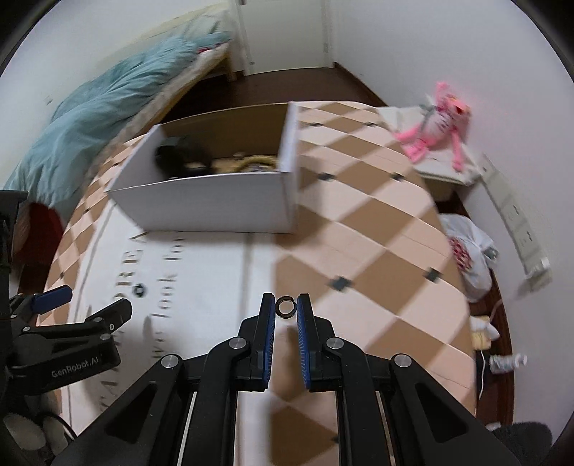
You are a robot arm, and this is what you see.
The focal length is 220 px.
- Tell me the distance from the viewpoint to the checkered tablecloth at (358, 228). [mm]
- I'd estimate 190 mm.
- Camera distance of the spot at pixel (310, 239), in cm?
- 19.0 cm from the camera.
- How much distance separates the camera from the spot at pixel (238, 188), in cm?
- About 15.0 cm.
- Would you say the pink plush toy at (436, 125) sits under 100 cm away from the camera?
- yes
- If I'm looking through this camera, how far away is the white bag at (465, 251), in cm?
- 42.1 cm from the camera.
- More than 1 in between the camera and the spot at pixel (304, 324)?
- yes
